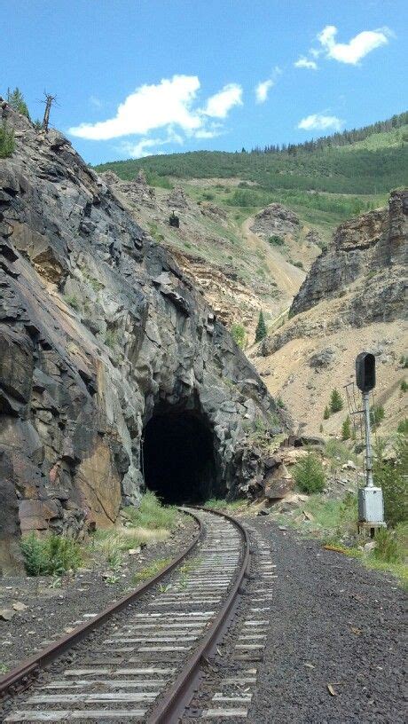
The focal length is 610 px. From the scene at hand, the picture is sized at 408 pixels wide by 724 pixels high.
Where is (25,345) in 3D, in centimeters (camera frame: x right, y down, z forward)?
(-373, -34, 1266)

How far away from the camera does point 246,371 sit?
39.5 m

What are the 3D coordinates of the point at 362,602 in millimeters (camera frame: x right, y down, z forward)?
(1976, 3006, 7582)

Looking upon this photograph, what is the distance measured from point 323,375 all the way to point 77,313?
44512mm

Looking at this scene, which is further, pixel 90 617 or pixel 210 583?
pixel 210 583

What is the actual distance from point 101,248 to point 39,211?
19.6 feet

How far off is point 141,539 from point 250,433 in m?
20.4

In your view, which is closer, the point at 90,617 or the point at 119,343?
the point at 90,617

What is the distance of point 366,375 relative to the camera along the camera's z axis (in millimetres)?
13969

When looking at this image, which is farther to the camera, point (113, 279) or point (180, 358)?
point (180, 358)

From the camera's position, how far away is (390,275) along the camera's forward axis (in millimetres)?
63406

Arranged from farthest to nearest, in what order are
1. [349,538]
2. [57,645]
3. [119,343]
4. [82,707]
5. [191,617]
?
[119,343], [349,538], [191,617], [57,645], [82,707]

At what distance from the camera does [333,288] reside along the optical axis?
7225 cm

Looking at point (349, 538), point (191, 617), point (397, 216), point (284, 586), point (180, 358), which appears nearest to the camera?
point (191, 617)

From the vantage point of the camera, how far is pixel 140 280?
29312 mm

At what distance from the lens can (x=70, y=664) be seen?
5273mm

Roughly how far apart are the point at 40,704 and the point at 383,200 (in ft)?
260

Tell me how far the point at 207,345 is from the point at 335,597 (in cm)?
2816

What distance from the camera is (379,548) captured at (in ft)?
37.7

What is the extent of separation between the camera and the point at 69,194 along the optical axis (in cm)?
2589

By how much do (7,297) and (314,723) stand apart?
11.3 m

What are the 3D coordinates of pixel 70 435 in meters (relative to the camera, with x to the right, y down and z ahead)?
(-3.15, 1.73, 14.34)

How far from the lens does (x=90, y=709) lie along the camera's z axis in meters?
4.19
